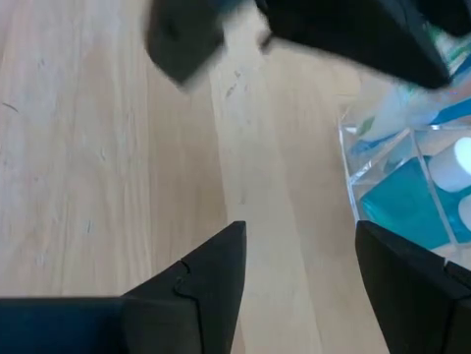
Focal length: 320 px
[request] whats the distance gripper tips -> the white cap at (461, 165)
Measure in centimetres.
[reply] approximately 9.5 cm
